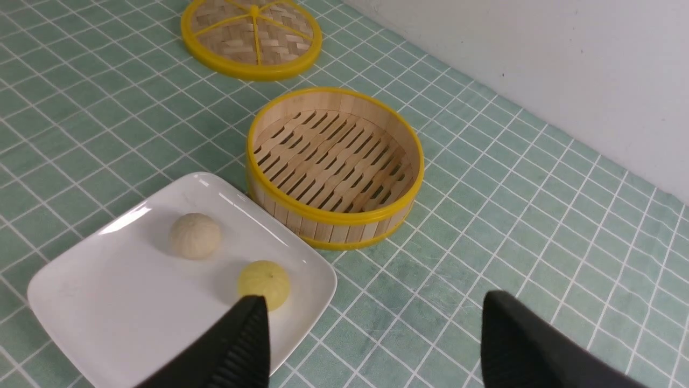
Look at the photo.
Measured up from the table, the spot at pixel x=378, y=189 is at 0.03 m.
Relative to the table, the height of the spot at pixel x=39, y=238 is 0.00 m.
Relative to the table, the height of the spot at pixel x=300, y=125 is 0.03 m.
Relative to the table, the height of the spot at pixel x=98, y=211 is 0.00 m.
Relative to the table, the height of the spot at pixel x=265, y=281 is 0.05 m.
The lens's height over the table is 0.49 m.
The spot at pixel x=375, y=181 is 0.03 m above the table.
